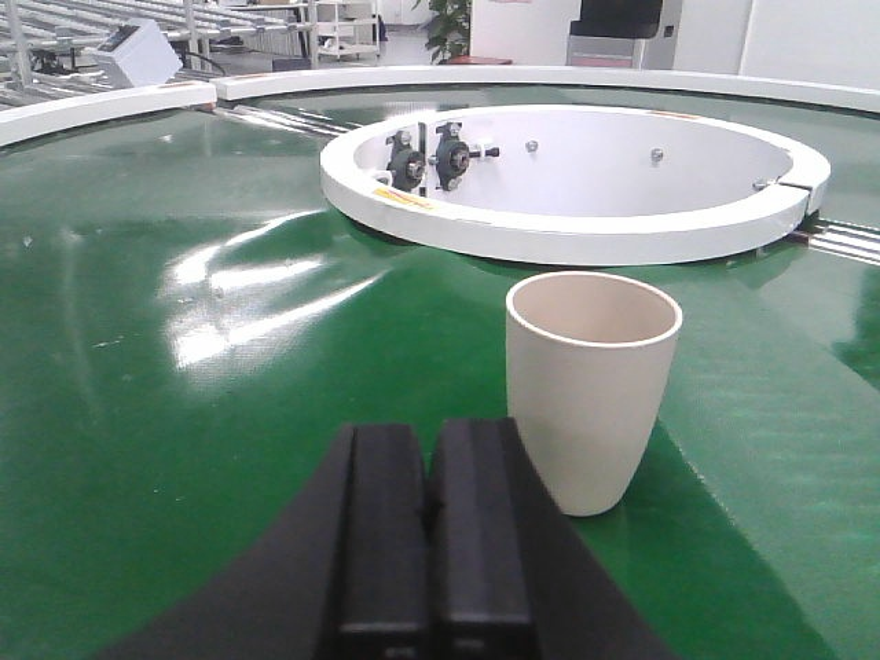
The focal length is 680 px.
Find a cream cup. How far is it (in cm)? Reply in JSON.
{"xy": [591, 384], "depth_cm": 28.4}
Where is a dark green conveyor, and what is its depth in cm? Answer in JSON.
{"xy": [180, 344], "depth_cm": 47.4}
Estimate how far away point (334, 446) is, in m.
0.113
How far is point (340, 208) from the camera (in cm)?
71.1
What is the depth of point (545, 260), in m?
0.594
